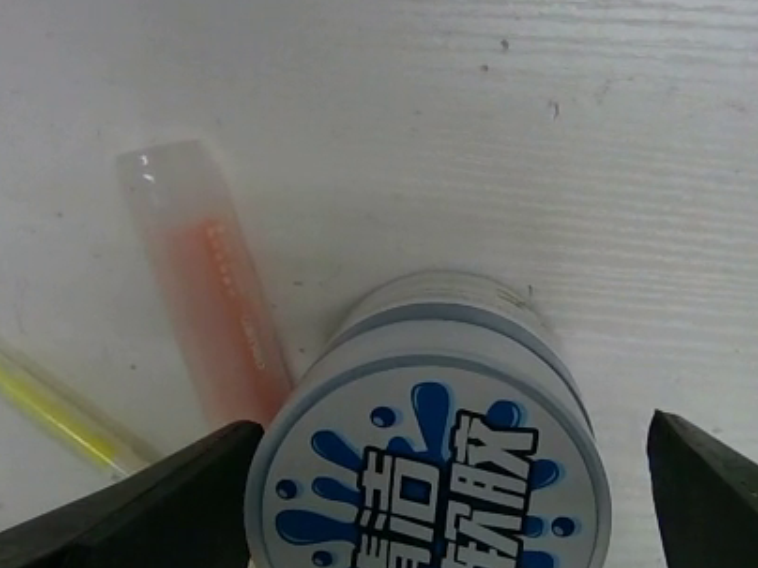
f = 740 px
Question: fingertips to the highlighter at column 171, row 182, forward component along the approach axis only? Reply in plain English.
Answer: It's 62 millimeters.

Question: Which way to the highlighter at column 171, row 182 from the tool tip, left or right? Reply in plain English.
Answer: That's left.

